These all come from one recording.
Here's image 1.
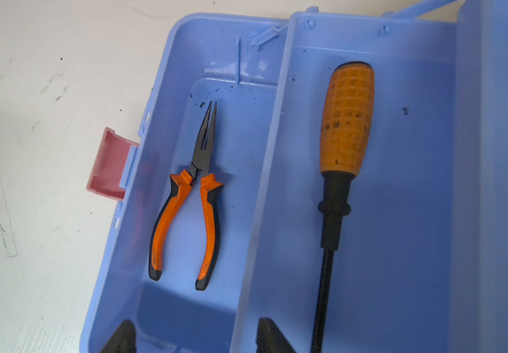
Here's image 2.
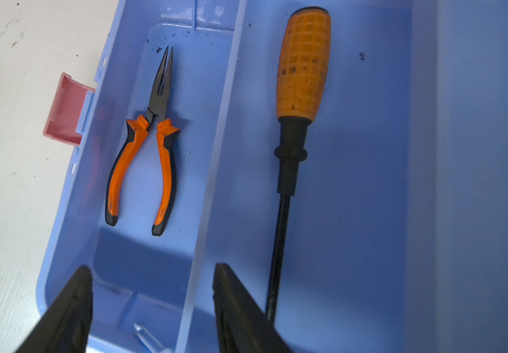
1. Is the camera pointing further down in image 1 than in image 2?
no
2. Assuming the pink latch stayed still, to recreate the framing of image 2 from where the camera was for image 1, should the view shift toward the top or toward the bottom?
toward the bottom
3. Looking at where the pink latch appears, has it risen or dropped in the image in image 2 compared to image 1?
risen
